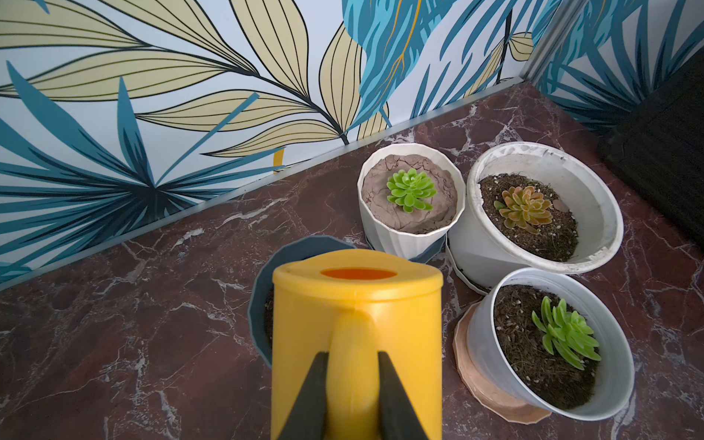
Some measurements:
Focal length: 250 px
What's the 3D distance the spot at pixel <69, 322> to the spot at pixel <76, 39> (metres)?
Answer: 0.413 m
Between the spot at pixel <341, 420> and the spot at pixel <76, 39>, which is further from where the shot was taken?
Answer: The spot at pixel <76, 39>
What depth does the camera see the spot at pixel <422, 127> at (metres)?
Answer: 0.576 m
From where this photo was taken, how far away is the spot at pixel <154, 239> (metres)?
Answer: 0.484 m
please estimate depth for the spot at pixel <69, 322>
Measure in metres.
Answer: 0.412 m
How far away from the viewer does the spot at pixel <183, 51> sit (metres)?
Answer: 0.300 m
